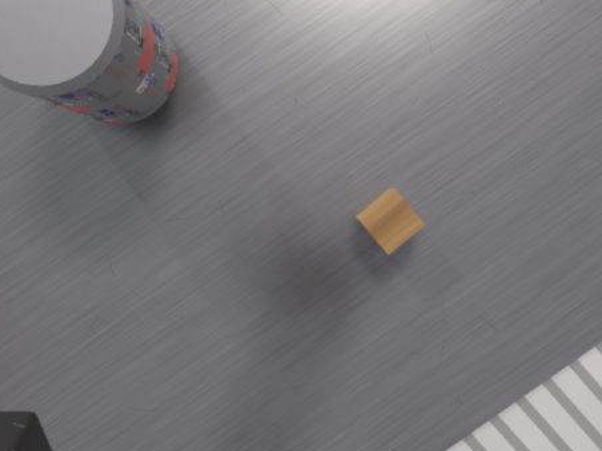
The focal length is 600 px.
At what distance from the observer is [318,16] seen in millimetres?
380

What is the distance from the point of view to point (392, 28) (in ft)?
1.243

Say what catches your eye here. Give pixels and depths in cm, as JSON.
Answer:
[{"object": "can", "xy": [72, 48], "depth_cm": 27.5}, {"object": "cube", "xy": [389, 221], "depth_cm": 35.6}]

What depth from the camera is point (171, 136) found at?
0.386m

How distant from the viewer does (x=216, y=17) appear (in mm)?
382

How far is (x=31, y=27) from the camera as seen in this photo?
0.275 metres

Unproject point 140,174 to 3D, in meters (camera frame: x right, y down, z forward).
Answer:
(-0.101, -0.032, 0.387)

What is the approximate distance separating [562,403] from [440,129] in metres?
0.202

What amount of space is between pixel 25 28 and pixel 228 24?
0.448 ft

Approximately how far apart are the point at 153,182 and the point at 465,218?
0.202m

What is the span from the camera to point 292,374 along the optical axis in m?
0.391

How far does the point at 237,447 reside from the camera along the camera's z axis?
0.394m

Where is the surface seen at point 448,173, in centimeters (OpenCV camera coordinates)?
(9.6, -3.4, 38.2)

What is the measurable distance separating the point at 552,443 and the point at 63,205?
1.170 feet

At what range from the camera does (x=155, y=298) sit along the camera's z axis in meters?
0.391
